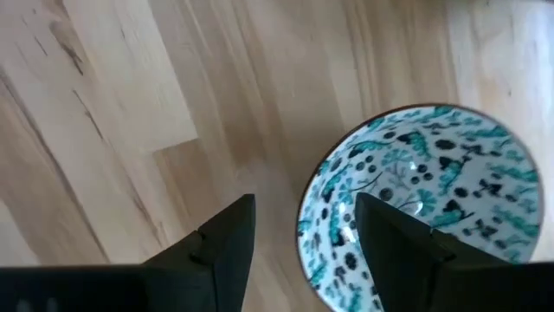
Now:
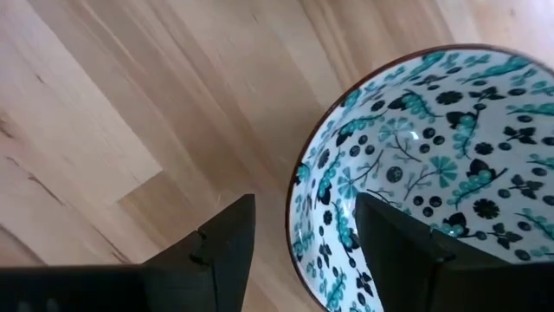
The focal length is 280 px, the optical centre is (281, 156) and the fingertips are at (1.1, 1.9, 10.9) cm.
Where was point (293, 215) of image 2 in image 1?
[307, 196]
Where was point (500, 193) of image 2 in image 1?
[464, 231]
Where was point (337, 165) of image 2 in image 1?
[343, 174]
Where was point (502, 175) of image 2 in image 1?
[469, 217]
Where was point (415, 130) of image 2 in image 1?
[412, 163]
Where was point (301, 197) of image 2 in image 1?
[315, 187]
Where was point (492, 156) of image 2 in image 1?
[466, 200]
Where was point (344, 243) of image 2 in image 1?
[331, 238]
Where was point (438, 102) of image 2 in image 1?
[436, 146]
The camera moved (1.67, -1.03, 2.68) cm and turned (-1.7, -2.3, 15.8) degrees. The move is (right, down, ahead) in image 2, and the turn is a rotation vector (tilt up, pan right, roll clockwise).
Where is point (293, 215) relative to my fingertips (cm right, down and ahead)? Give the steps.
Match in image 1: (307, 196)
Lens distortion: small
With the camera's turn undone = (307, 196) rotated by (1.7, 2.3, -15.8) degrees = (327, 178)
Shift in y = 178 − 215 = -37 px
Pixels from centre = 178 − 156 = 22 px
Depth = (focal length × move down − pixels from centre × move ahead) ÷ shift = (280 × (-1.03) − 22 × 2.68) ÷ (-37) = (-288.4 − 58.96) ÷ (-37) = -347.36 ÷ (-37) = 9.4 cm
Right of the camera = (x − centre x) × depth ÷ focal length = (293 − 281) × 9.4 ÷ 280 = 0.4 cm
Down from the camera = (y − centre y) × depth ÷ focal length = (215 − 156) × 9.4 ÷ 280 = 2.0 cm
Offset = (right, down, depth) − fingertips = (0.4, 2.0, 9.4) − (1.1, 1.9, 10.9) = (-0.7, 0.1, -1.5) cm
Between the fingers? yes
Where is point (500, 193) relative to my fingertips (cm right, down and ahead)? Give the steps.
Match in image 1: (464, 231)
Lens distortion: small
With the camera's turn undone = (464, 231) rotated by (1.7, 2.3, -15.8) degrees = (492, 169)
Shift in y = 169 − 193 = -24 px
Pixels from centre = 169 − 156 = 13 px
Depth = (focal length × move down − pixels from centre × move ahead) ÷ shift = (280 × (-1.03) − 13 × 2.68) ÷ (-24) = (-288.4 − 34.84) ÷ (-24) = -323.24 ÷ (-24) = 13.5 cm
Right of the camera = (x − centre x) × depth ÷ focal length = (500 − 281) × 13.5 ÷ 280 = 10.6 cm
Down from the camera = (y − centre y) × depth ÷ focal length = (193 − 156) × 13.5 ÷ 280 = 1.8 cm
Offset = (right, down, depth) − fingertips = (10.6, 1.8, 13.5) − (1.1, 1.9, 10.9) = (9.5, -0.1, 2.6) cm
Between the fingers? no
